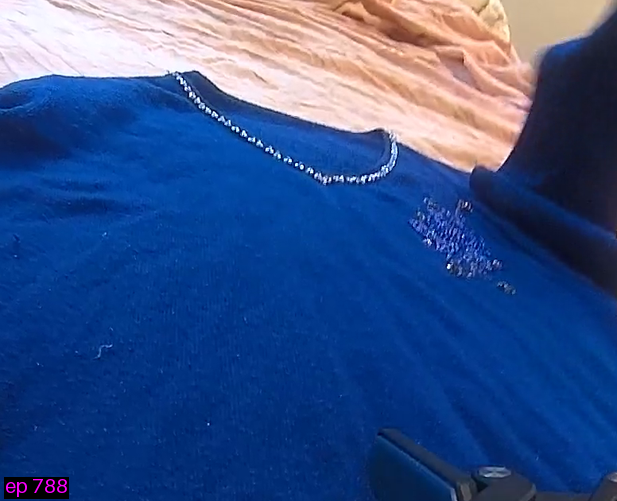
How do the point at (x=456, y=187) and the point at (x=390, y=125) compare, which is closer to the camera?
point at (x=456, y=187)
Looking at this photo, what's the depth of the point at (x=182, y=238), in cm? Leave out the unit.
24.3
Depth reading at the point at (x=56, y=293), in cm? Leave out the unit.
18.4
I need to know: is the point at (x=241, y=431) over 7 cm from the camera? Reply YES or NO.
YES
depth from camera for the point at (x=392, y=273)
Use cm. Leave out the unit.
29.2
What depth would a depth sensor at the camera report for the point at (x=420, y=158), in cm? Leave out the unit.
49.0
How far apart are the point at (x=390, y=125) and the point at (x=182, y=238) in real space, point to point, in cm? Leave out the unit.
35.2
